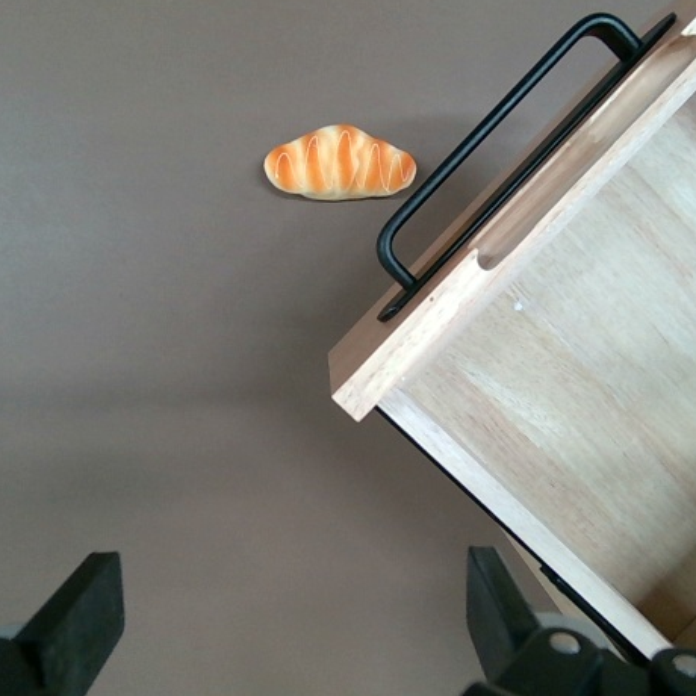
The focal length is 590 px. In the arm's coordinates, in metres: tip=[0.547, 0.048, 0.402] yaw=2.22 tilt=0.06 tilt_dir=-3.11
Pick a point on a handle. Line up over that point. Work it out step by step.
Handle: at (607, 27)
Going straight down, the gripper lands at: (305, 347)
Gap right in the image ≈ 0.152 m
Gap up in the image ≈ 0.189 m
Image right, in the arm's axes = (cos(yaw), sin(yaw)) = (cos(2.22), sin(2.22)) = (-0.605, 0.797)
Image up, in the arm's axes = (-sin(yaw), cos(yaw)) = (-0.797, -0.605)
Move = gap right × image right + gap up × image up = 0.152 × (-0.605, 0.797) + 0.189 × (-0.797, -0.605) = (-0.243, 0.007) m
Target = tip + move = (0.547, 0.048) + (-0.243, 0.007) = (0.304, 0.055) m
Length of the move = √((-0.243)² + 0.007²) = 0.243 m
Lined up already (within 0.02 m)? 0.243 ≥ 0.02, so no
